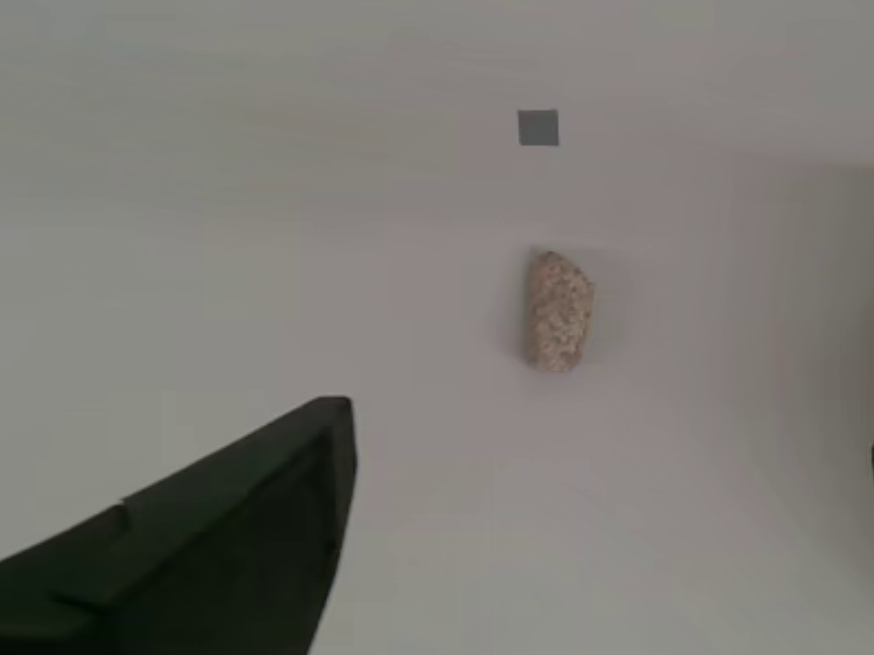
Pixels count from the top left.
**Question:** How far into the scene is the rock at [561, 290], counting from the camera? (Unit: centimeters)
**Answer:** 42.3 cm

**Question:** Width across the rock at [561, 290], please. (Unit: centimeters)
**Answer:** 3.1 cm

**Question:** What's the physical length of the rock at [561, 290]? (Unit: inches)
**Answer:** 2.3 in

